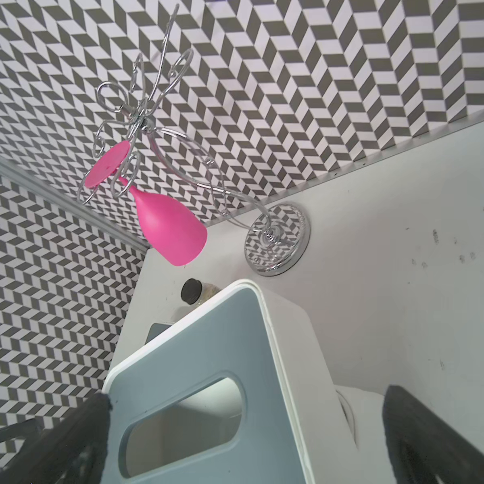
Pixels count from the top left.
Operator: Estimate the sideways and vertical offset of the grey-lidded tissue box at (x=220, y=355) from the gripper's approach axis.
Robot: 0.8 cm to the left / 5.0 cm down
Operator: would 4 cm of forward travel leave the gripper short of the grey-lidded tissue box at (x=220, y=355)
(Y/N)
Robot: Y
